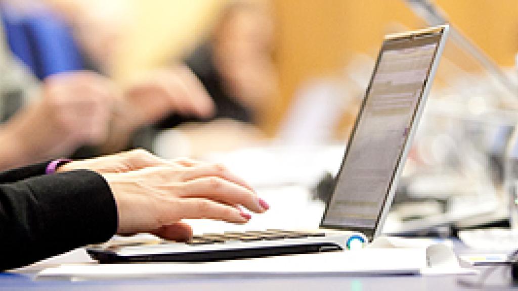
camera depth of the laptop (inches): 46.8
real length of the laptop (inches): 12.9
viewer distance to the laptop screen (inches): 46.2
